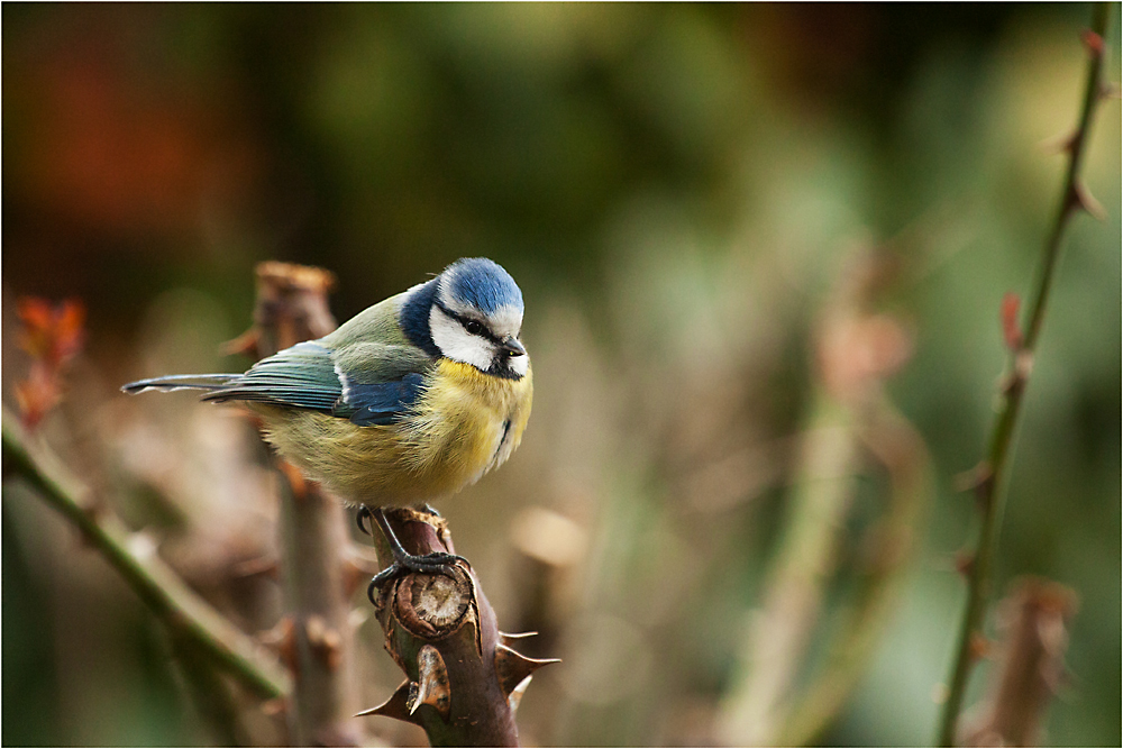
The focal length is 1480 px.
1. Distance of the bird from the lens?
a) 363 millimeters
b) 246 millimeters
a)
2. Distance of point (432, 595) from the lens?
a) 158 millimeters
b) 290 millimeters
b)
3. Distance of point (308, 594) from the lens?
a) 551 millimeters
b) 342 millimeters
b)
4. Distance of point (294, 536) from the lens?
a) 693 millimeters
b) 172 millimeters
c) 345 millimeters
c)
